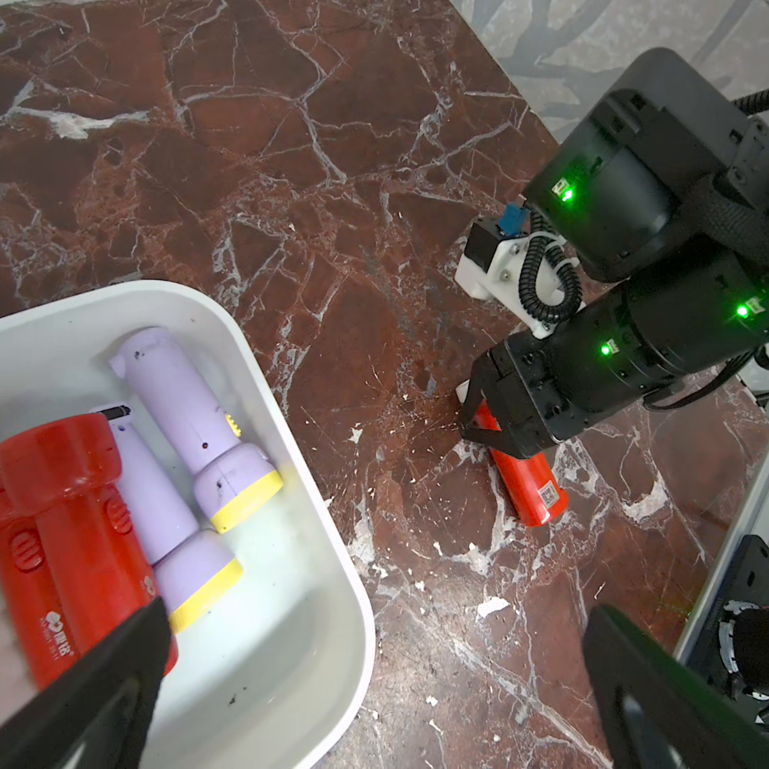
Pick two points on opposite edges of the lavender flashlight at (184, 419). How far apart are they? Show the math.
Actual size ≈ 12.0 cm
Edges: (124, 340), (254, 510)
Size in the image = sqrt((254 - 124)^2 + (510 - 340)^2) = 214 px
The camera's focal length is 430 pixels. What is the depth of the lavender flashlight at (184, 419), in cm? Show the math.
Depth = focal length * actual size / size in the image = 430 * 12.0 / 214 = 24.1 cm
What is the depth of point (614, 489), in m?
0.395
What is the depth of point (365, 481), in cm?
31.7
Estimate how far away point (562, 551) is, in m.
0.359
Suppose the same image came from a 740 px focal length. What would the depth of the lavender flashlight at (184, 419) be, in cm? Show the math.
Depth = focal length * actual size / size in the image = 740 * 12.0 / 214 = 41.5 cm
